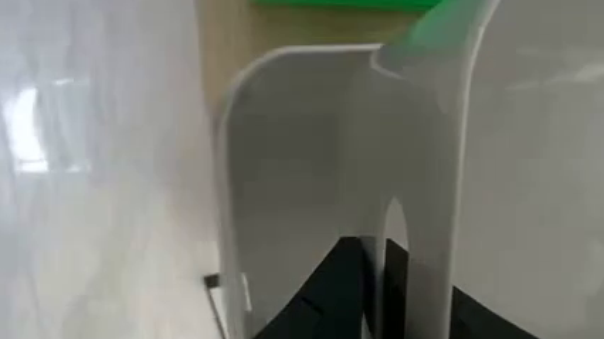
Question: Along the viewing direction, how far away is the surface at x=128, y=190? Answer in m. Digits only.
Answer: 0.365

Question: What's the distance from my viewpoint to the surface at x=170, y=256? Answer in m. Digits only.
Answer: 0.378

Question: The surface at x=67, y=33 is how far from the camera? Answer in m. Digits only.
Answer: 0.345

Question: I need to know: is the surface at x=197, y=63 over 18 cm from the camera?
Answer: Yes.

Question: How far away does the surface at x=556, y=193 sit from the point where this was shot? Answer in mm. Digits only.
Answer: 151

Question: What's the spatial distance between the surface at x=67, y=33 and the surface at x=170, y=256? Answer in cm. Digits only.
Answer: 18.1

